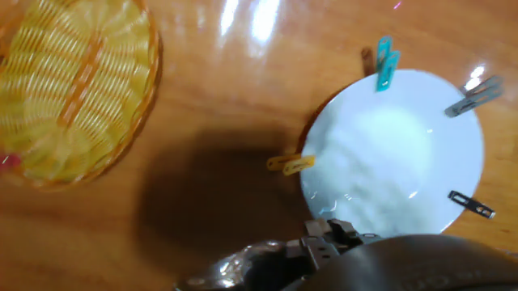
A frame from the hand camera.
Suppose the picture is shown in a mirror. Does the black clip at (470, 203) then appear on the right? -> no
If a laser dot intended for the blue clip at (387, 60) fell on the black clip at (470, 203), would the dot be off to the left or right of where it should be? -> right
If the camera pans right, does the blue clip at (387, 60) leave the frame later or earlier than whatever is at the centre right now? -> later
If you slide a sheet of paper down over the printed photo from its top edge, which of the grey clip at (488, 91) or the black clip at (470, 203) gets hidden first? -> the grey clip
